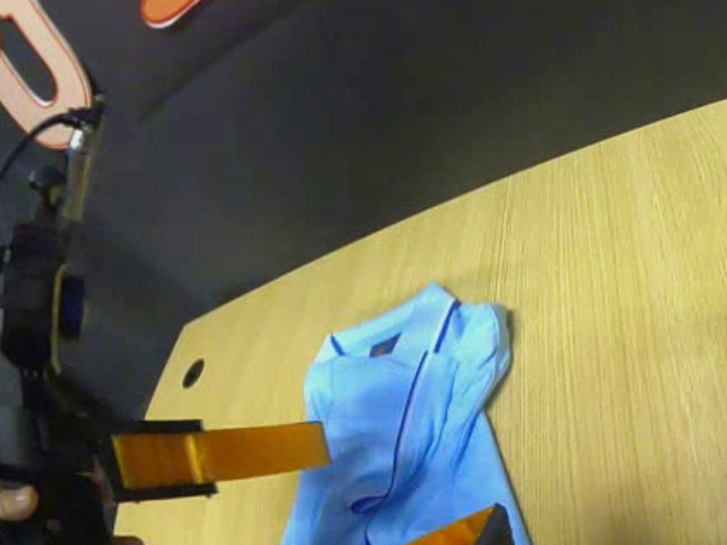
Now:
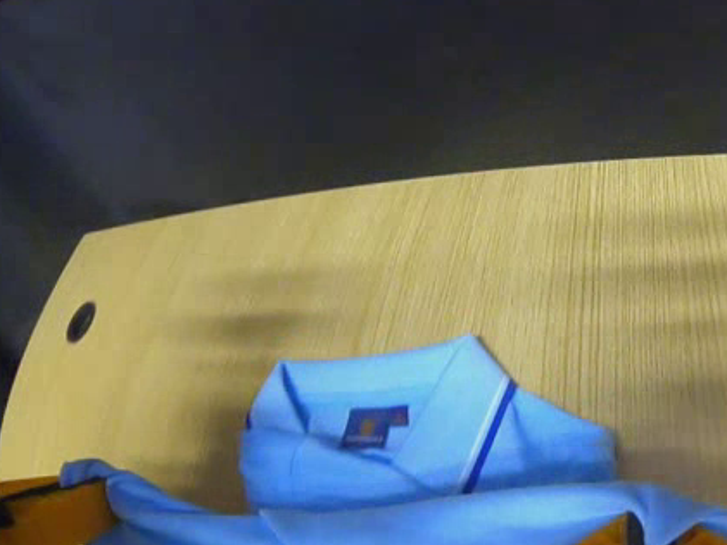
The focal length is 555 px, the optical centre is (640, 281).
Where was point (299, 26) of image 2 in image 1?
[300, 136]
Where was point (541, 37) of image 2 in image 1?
[433, 107]
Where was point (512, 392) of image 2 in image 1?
[456, 305]
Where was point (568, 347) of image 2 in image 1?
[492, 277]
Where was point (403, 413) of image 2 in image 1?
[398, 337]
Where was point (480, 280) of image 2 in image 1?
[444, 260]
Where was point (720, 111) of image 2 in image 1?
[562, 119]
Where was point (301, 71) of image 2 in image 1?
[309, 163]
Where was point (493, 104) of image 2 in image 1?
[427, 155]
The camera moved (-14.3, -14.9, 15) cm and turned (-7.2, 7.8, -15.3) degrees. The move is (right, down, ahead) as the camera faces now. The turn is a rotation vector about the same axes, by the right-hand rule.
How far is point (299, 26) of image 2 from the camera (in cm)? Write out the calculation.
Same point in image 1: (300, 136)
Lens distortion: too large to triangulate
Depth ≈ 25.9 cm
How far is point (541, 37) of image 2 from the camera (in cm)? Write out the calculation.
Same point in image 1: (433, 107)
Lens distortion: too large to triangulate
Depth ≈ 29.1 cm
